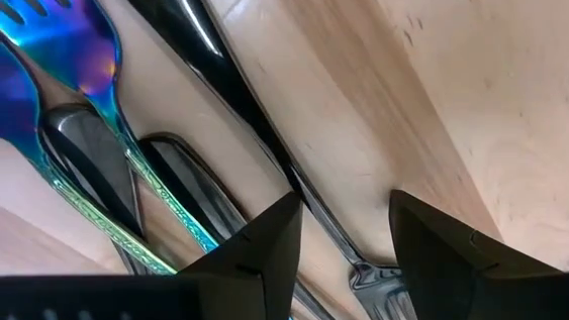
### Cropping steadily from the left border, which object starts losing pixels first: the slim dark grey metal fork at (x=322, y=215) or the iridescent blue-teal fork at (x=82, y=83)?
the iridescent blue-teal fork

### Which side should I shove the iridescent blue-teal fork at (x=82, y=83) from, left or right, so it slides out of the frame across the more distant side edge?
left

